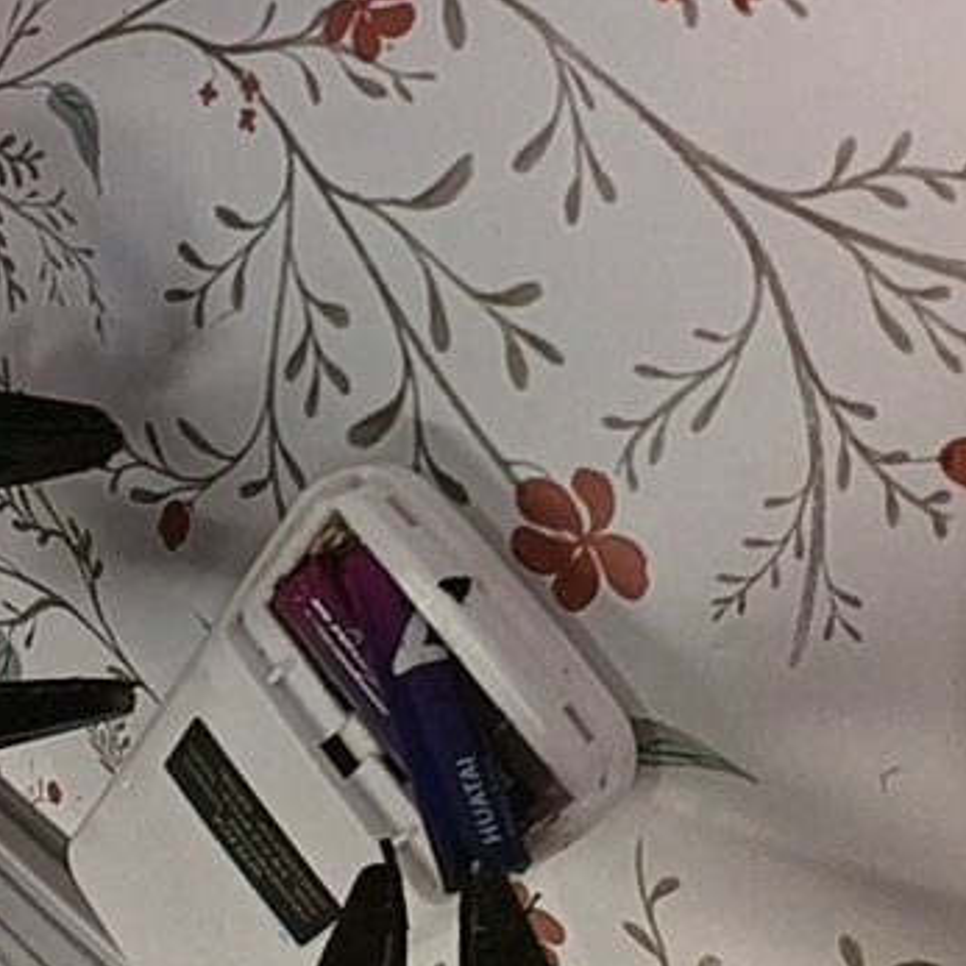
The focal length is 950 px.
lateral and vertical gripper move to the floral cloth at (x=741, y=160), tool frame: Right 1.3 inches, up 2.8 inches.
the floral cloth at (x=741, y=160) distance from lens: 3.6 inches.
